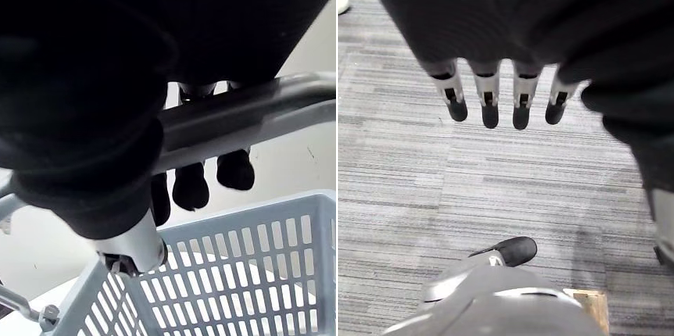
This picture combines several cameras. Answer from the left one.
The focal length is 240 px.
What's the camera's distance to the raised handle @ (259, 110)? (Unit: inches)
Approximately 3.0 inches.
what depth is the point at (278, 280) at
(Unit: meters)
0.283 meters.
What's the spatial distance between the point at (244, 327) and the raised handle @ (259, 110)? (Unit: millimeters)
It's about 326 millimeters.
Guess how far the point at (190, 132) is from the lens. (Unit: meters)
Maybe 0.080 meters.
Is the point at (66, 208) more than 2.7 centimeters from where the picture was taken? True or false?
true
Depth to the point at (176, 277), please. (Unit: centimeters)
I'd say 31.1 centimeters.
